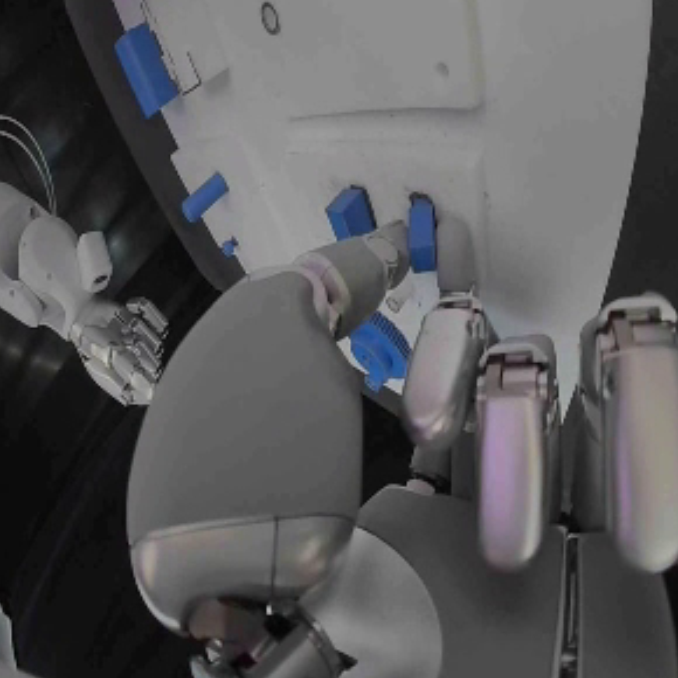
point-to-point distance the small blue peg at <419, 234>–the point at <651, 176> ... 8 cm
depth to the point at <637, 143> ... 6 cm
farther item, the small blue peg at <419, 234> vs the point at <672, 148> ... the small blue peg at <419, 234>
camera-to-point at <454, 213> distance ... 12 cm
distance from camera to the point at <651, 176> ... 6 cm
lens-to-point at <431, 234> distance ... 11 cm
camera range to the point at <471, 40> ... 7 cm
